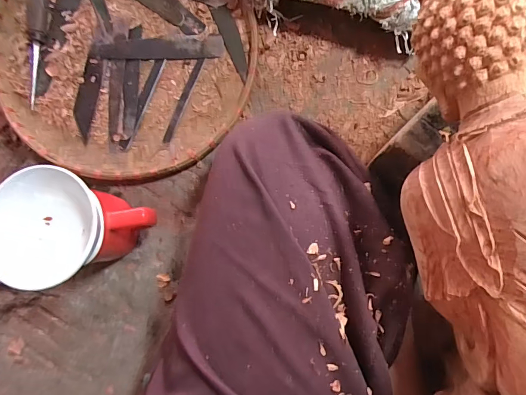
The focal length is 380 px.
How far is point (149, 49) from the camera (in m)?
0.42
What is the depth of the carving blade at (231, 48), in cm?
42.1
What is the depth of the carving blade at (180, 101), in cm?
42.2
